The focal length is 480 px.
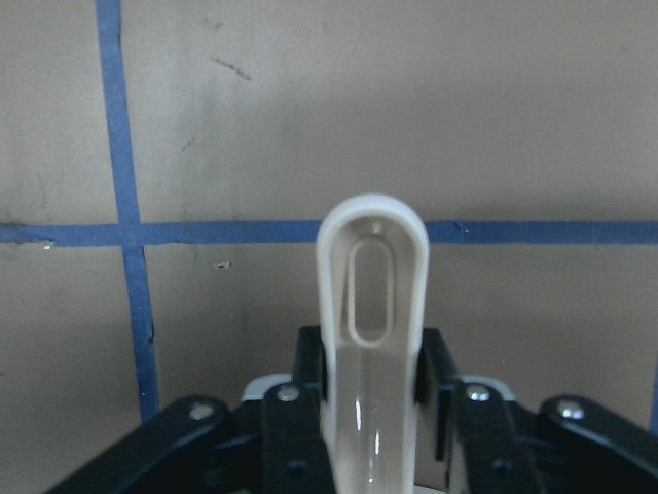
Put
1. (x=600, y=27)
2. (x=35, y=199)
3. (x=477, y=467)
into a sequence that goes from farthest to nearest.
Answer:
(x=35, y=199) > (x=600, y=27) > (x=477, y=467)

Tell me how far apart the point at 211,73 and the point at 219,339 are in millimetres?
114

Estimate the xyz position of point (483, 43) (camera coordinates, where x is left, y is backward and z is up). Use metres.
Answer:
(-0.059, -0.187, 0.079)

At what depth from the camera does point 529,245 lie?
0.197 meters

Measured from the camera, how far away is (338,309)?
0.468ft

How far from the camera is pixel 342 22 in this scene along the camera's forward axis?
0.190 meters

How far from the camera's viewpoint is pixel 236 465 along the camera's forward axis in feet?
0.339

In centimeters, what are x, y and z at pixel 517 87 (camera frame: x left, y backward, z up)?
(-7.3, -18.8, 6.2)

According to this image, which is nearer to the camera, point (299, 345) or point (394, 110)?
point (299, 345)

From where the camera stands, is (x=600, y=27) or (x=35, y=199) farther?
(x=35, y=199)

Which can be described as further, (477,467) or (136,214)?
(136,214)

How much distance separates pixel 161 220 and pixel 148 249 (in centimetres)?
1.5

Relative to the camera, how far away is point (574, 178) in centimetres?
19.2

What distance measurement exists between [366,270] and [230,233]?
6.1 centimetres

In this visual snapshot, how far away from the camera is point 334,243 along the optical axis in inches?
5.10

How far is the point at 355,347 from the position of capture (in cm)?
15.0

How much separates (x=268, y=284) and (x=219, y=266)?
0.076 ft

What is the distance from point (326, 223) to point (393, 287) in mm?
31

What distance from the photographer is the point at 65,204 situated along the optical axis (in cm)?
21.0

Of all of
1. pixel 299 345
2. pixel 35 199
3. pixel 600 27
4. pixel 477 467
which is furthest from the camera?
pixel 35 199

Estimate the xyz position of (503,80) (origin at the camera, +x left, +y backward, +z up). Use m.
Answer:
(-0.067, -0.188, 0.065)

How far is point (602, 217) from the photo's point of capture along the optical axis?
19.3 centimetres

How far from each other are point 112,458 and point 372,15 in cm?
17.5
